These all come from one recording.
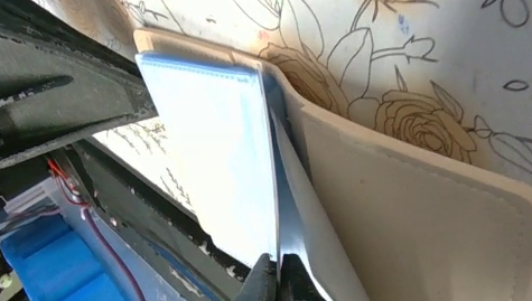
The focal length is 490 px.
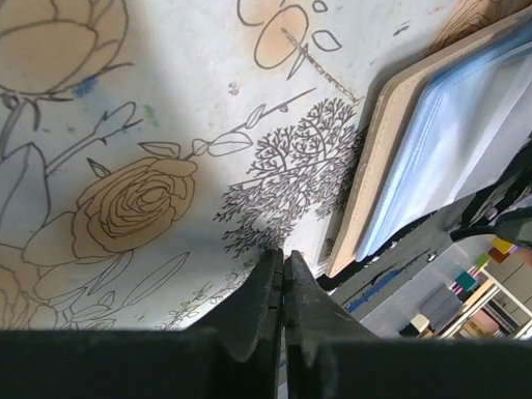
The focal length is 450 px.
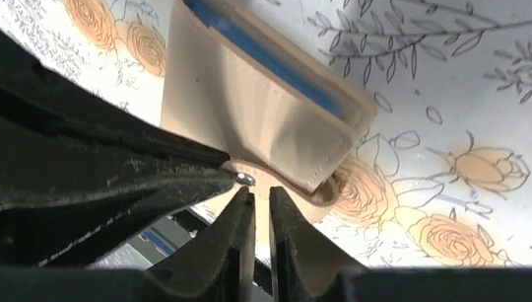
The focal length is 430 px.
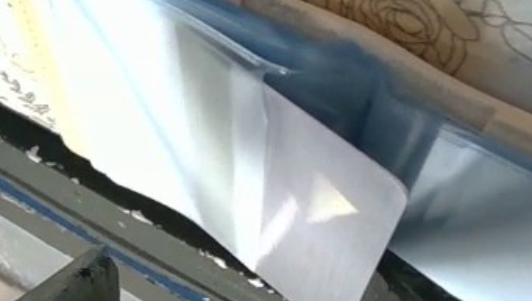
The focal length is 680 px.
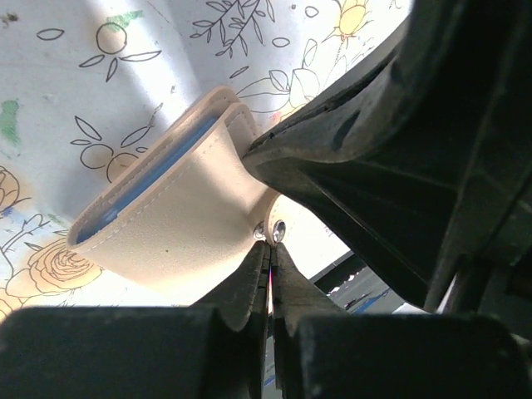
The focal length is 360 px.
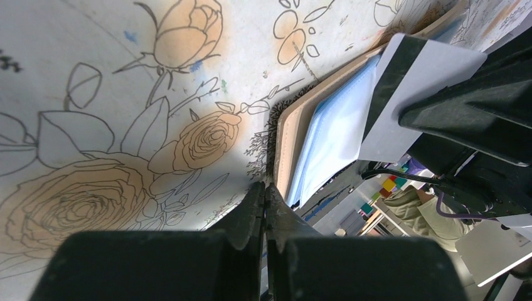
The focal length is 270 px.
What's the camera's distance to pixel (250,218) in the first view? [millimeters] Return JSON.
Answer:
{"result_mm": 184}
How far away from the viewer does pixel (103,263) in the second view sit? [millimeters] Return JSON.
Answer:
{"result_mm": 95}
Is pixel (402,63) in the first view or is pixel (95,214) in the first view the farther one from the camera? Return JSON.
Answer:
{"result": "pixel (95,214) in the first view"}
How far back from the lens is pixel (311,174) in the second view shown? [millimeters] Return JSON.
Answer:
{"result_mm": 129}
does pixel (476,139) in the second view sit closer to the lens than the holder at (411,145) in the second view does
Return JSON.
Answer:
{"result": false}
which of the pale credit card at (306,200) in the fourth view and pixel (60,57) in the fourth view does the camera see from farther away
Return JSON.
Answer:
{"result": "pixel (60,57) in the fourth view"}
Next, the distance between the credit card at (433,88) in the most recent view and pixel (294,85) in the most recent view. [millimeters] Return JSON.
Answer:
{"result_mm": 95}
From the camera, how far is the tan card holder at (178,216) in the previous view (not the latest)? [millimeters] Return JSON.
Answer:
{"result_mm": 120}
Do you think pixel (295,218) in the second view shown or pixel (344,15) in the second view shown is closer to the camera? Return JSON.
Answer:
{"result": "pixel (344,15) in the second view shown"}
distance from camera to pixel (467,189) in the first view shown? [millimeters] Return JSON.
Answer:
{"result_mm": 100}
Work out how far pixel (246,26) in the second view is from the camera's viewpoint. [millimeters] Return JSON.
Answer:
{"result_mm": 75}
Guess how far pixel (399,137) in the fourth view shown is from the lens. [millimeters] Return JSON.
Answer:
{"result_mm": 111}
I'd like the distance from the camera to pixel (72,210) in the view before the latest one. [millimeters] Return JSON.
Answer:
{"result_mm": 122}
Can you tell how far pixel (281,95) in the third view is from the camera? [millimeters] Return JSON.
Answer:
{"result_mm": 135}
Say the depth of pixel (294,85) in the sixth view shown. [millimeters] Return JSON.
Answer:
{"result_mm": 107}
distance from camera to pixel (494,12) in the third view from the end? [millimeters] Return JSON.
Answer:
{"result_mm": 92}
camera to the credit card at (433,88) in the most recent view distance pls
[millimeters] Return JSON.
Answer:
{"result_mm": 152}
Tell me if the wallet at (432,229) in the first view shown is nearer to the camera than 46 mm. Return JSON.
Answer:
{"result": false}
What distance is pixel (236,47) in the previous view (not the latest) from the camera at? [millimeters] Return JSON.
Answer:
{"result_mm": 121}
